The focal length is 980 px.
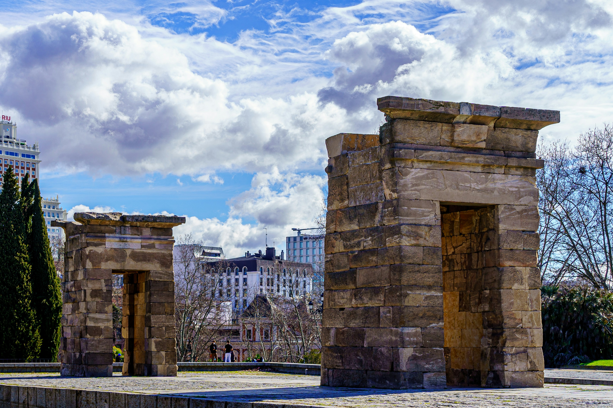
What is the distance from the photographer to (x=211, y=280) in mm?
56581

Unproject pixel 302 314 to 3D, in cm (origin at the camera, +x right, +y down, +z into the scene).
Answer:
(-25, 691, 6110)

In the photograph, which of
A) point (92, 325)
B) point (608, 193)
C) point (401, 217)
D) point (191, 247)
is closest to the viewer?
point (401, 217)

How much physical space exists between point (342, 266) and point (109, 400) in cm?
353

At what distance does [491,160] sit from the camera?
13249 millimetres

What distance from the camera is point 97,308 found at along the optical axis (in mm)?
22186

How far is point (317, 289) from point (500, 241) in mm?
60673

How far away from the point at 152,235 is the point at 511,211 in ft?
37.0

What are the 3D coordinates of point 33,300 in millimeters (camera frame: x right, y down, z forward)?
(-11898, 4207, 41919)

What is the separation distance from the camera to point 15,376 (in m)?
25.0

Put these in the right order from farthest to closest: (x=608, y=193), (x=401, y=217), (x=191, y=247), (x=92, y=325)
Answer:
(x=191, y=247) > (x=608, y=193) > (x=92, y=325) > (x=401, y=217)

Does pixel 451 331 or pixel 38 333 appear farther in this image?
pixel 38 333

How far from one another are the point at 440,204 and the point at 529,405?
187 inches

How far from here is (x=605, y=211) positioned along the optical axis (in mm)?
39629

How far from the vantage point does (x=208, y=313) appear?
5246cm

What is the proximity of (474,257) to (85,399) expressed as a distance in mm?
5703

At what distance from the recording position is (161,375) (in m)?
22.5

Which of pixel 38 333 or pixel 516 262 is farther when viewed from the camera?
pixel 38 333

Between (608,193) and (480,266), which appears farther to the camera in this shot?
(608,193)

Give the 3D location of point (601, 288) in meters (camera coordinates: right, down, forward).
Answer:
(11.48, 3.31, 39.16)

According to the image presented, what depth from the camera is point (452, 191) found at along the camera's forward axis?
1289 centimetres

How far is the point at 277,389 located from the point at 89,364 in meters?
10.6

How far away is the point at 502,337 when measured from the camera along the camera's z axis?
13.1 metres
